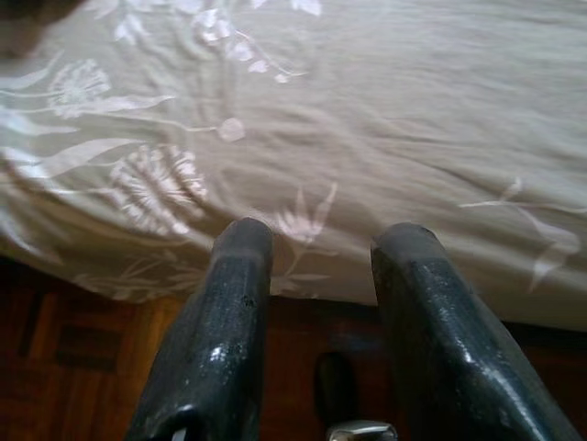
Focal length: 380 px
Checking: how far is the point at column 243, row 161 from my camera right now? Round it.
32 centimetres
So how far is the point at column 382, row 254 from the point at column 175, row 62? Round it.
32 centimetres
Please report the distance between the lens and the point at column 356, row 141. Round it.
31 centimetres
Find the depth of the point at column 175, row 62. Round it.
34 centimetres
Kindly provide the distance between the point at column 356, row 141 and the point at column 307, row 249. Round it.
10 centimetres
